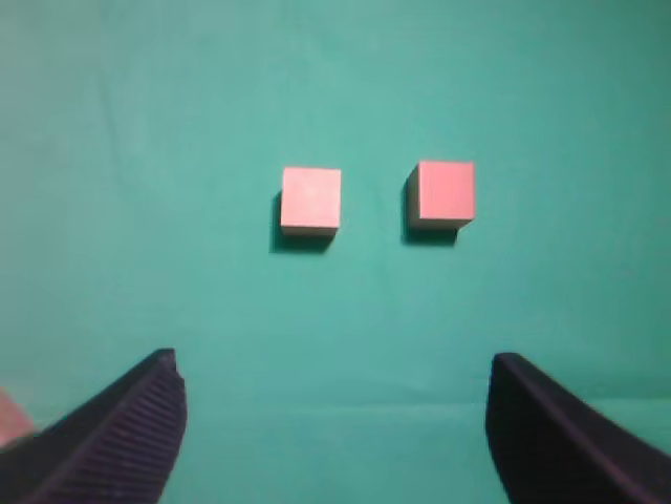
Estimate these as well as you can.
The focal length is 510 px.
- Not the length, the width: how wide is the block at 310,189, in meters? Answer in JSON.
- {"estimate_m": 0.031}
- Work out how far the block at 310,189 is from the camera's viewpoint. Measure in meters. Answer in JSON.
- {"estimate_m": 0.269}
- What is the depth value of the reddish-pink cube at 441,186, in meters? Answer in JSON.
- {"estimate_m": 0.274}
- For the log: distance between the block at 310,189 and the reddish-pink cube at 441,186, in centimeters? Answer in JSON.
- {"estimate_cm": 7.0}
